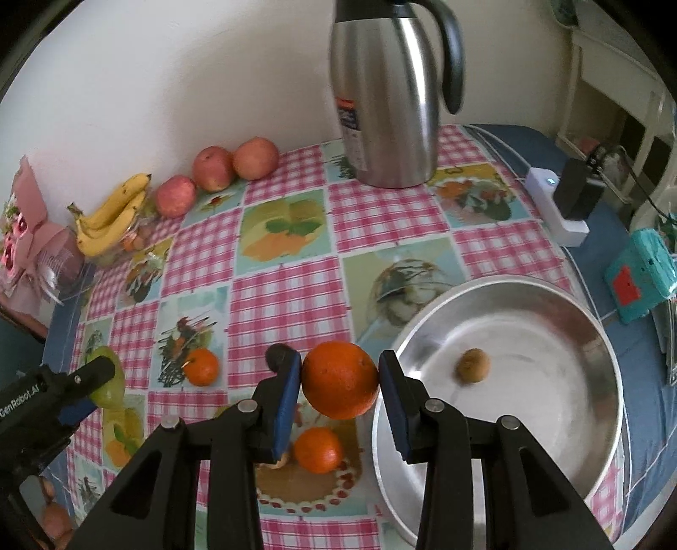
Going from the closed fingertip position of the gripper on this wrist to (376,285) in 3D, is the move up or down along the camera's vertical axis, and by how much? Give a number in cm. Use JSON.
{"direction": "up", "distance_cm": 4.2}

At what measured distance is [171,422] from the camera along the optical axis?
0.064 meters

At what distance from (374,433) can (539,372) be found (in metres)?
0.155

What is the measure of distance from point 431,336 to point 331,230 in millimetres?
160

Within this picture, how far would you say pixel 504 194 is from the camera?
0.266 meters

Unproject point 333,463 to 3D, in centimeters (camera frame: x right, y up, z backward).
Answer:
(-0.3, -12.0, -15.2)

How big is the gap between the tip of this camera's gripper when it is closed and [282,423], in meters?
0.056

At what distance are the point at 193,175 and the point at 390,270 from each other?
14.31 inches

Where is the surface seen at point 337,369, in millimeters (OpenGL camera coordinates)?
(0, -35, -111)

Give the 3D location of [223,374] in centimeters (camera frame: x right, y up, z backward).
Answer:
(-11.2, -8.1, -22.8)

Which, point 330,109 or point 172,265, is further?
point 330,109

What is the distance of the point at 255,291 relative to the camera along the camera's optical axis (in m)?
0.267

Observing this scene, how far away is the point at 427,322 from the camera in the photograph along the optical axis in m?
0.185

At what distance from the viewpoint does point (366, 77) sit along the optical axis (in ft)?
0.632

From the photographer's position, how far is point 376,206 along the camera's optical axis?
11.46 inches

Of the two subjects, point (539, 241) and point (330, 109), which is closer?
point (539, 241)

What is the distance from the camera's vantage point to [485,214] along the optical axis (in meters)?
0.258

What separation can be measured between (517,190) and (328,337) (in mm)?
306

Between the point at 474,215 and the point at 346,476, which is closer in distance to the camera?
the point at 346,476

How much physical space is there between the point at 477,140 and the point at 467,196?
163 millimetres

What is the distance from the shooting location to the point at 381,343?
0.216 m

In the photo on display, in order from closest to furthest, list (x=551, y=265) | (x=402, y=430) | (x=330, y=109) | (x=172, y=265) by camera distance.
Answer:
(x=402, y=430) → (x=551, y=265) → (x=172, y=265) → (x=330, y=109)

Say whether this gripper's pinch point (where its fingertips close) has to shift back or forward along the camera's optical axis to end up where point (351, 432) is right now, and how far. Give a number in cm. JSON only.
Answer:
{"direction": "forward", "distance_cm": 5.5}

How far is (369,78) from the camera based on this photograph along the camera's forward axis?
19.3 centimetres

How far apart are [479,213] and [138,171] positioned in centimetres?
58.0

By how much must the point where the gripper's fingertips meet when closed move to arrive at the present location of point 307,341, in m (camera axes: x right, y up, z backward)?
(-0.028, -0.008, -0.100)

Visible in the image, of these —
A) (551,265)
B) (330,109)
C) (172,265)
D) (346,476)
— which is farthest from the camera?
(330,109)
